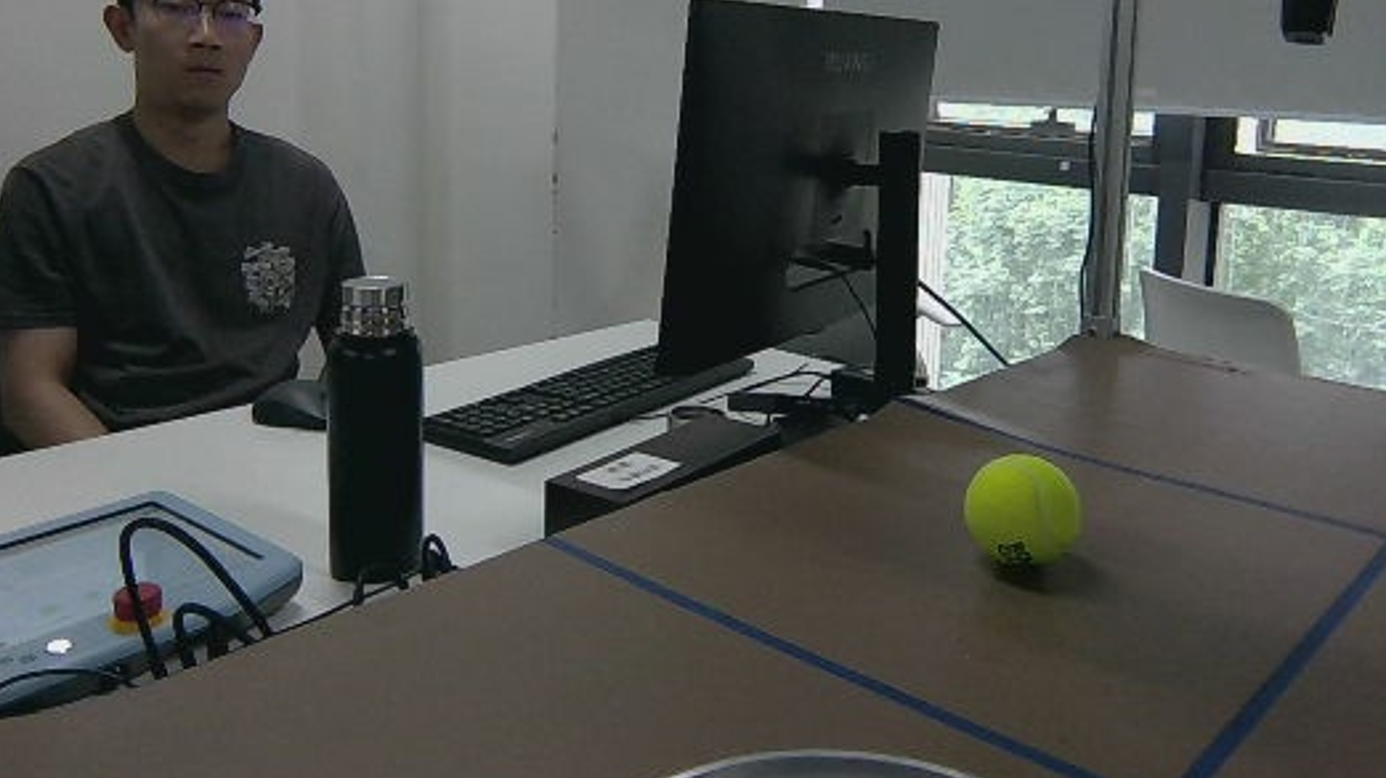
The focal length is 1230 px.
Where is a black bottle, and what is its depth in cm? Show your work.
Pixel: (373, 357)
Opposite edges: (374, 277), (374, 580)
Apparent span = 580 − 277 = 303 px
Real span ≈ 22.8 cm
Distance from the camera = focal length × real span ÷ apparent span = 1230 × 22.8 ÷ 303 = 92.6 cm
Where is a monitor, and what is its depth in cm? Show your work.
Pixel: (792, 91)
Opposite edges: (786, 338), (811, 10)
Apparent span = √((811 − 786)² + (338 − 10)²) = 329 px
Real span ≈ 31.0 cm
Distance from the camera = focal length × real span ÷ apparent span = 1230 × 31.0 ÷ 329 = 115.9 cm
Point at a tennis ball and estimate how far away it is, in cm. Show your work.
Pixel: (1020, 503)
Opposite edges: (965, 509), (1079, 509)
Apparent span = 1079 − 965 = 114 px
Real span ≈ 6.8 cm
Distance from the camera = focal length × real span ÷ apparent span = 1230 × 6.8 ÷ 114 = 73.4 cm
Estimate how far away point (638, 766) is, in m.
0.534
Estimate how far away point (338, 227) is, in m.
1.792
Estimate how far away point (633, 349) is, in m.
1.608
